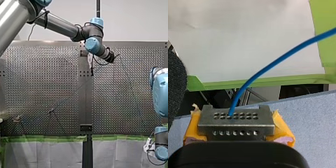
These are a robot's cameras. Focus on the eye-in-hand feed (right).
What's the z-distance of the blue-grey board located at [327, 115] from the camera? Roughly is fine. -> Somewhere near 369 millimetres.
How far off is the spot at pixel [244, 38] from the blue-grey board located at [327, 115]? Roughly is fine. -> I'd say 191 millimetres.
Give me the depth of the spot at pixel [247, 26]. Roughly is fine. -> 291 millimetres from the camera.
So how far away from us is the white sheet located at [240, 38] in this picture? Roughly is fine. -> Looks like 313 millimetres.
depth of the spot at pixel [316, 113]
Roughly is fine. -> 368 millimetres, roughly.
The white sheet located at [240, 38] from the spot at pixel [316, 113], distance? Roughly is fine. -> Just about 179 millimetres.
